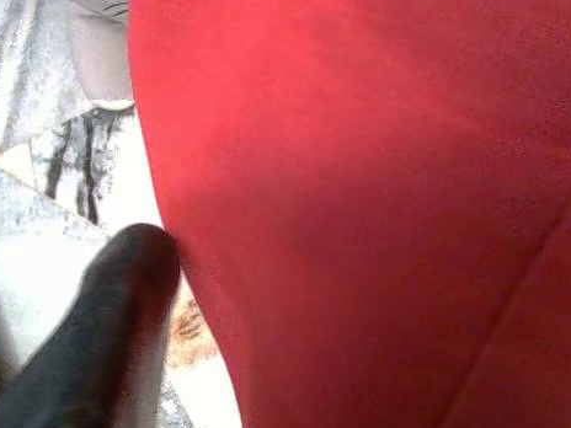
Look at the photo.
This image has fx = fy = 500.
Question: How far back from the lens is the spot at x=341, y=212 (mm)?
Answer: I'd estimate 63 mm.

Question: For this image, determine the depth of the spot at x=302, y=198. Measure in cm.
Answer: Its depth is about 6.4 cm.

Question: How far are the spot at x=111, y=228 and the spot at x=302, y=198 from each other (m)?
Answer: The distance is about 0.705 m.

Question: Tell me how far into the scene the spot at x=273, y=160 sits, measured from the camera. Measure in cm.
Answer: The spot at x=273, y=160 sits about 6.8 cm away.

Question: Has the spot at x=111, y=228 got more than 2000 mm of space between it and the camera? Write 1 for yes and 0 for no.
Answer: 0

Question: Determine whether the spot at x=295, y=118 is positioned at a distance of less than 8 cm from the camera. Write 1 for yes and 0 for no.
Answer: 1

